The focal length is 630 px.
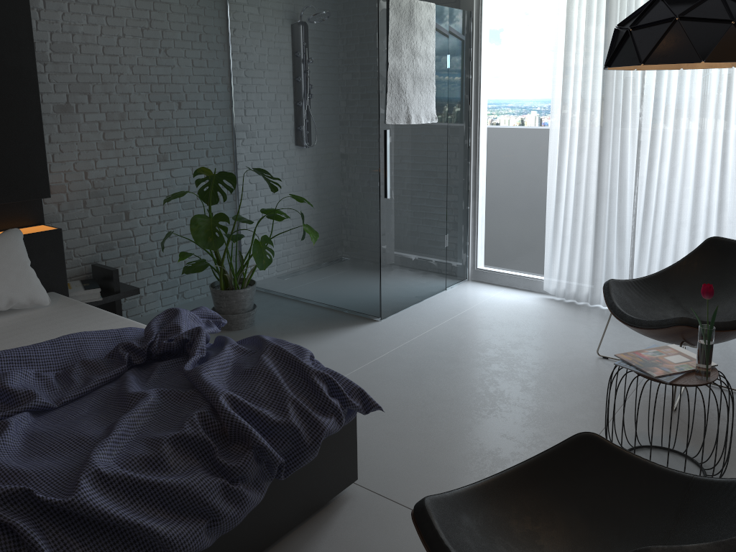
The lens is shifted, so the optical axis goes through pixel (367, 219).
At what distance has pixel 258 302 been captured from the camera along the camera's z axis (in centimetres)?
468

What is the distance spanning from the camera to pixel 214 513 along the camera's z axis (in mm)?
1673

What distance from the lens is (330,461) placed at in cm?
229

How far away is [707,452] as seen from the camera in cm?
265

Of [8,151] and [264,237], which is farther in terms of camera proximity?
[264,237]

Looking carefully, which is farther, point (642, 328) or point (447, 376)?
point (447, 376)

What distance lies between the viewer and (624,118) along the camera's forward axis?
13.6ft

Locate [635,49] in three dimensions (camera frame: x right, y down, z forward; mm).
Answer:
(889, -567, 2115)

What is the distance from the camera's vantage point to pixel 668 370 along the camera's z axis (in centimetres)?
240

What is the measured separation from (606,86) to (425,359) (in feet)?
7.08

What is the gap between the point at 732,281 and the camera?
3395 millimetres

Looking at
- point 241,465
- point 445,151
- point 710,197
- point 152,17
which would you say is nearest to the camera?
point 241,465

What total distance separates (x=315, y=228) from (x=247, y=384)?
2.54m

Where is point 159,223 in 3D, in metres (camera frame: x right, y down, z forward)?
(-1.46, 0.03, 4.45)

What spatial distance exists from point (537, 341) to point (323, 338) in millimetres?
1317

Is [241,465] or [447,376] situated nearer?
[241,465]

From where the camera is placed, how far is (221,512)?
1.68 meters

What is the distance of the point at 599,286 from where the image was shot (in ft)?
14.7

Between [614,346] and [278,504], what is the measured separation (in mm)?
2454

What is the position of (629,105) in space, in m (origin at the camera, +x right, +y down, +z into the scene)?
(1.72, -0.75, 4.17)

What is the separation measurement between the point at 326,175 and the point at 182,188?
1074mm

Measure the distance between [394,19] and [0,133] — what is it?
7.73ft

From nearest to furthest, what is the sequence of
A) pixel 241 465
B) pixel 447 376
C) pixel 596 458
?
1. pixel 241 465
2. pixel 596 458
3. pixel 447 376
